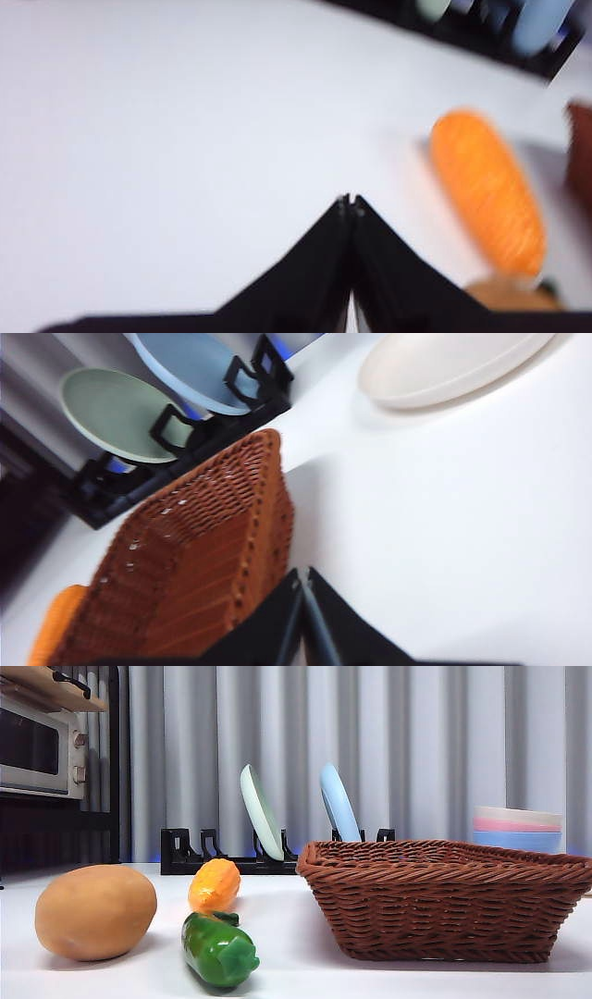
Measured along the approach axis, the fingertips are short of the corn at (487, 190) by 18 cm.
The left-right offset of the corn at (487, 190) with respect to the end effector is 9 cm to the right.
